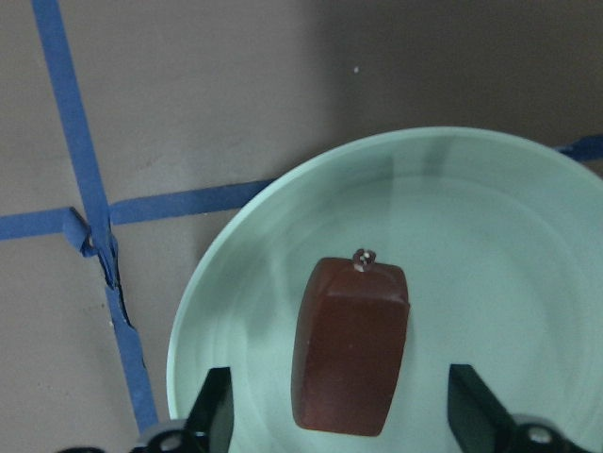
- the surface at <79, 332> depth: 19.1 cm
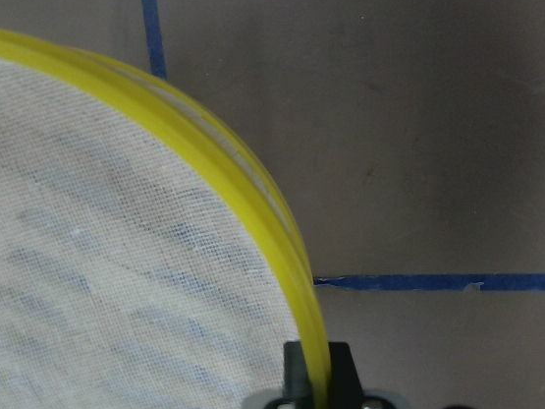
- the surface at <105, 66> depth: 12.4 cm
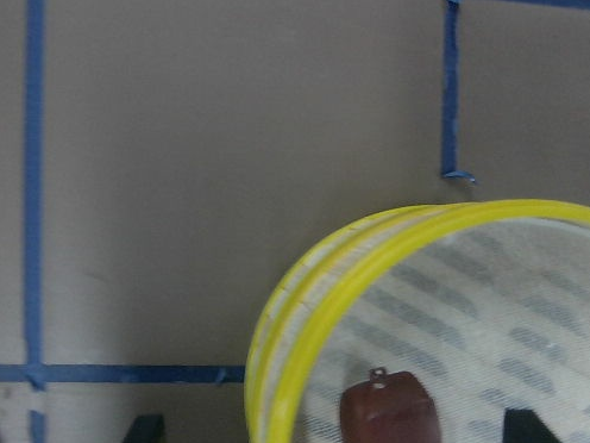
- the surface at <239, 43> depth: 33.4 cm
